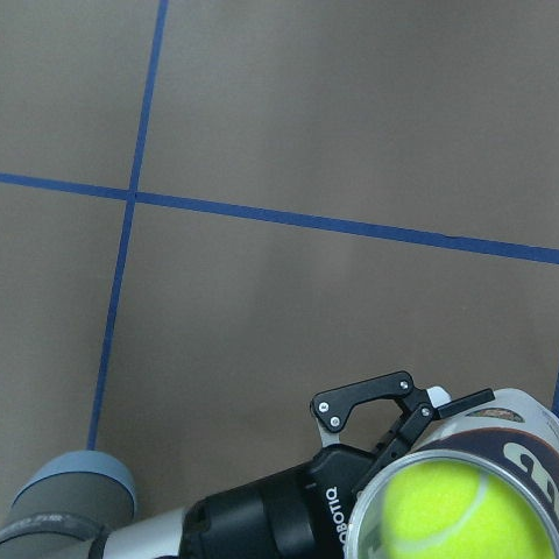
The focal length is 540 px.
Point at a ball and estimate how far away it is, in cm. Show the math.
Location: (434, 494)
Edge pixels: (382, 509), (531, 509)
Size in the image = 531 - 382 = 149 px
True size ≈ 5.3 cm
Distance = focal length · true size / size in the image = 540 · 5.3 / 149 = 19.2 cm
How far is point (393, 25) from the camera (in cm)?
42.2
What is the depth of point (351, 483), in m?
0.27
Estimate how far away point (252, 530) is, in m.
0.26
